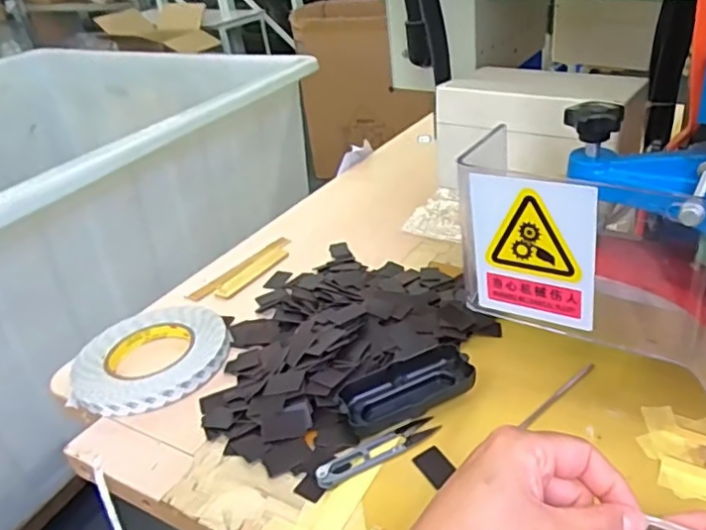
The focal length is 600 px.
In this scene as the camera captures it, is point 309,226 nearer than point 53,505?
Yes

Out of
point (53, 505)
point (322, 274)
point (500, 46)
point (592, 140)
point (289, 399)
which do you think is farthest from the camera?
point (53, 505)

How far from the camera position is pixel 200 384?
1.922ft

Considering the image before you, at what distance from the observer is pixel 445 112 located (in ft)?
1.66

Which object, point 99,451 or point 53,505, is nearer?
point 99,451

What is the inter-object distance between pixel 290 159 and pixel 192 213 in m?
0.38

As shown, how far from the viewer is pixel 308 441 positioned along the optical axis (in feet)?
1.63

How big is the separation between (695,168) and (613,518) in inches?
8.12

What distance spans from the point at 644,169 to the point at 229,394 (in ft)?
1.31

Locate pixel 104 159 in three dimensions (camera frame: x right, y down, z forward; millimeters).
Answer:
(-473, -205, 1234)

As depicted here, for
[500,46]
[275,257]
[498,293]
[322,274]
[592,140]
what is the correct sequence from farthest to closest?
[275,257] > [322,274] > [500,46] > [498,293] > [592,140]

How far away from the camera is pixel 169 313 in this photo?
2.219 ft

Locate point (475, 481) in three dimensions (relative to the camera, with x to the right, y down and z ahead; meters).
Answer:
(0.064, 0.112, 0.303)

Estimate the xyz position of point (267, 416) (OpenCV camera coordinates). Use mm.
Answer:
(-68, 124, 505)

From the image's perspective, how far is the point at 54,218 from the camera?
1.17m

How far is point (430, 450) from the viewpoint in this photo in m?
0.46

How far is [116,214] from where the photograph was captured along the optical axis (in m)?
1.32

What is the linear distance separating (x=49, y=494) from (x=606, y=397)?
45.76 inches

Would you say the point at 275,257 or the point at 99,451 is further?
the point at 275,257

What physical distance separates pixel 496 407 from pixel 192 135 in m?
1.16

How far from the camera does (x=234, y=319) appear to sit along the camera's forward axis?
26.34 inches

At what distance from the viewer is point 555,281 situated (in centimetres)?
36.0

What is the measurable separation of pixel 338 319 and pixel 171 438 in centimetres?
17.3
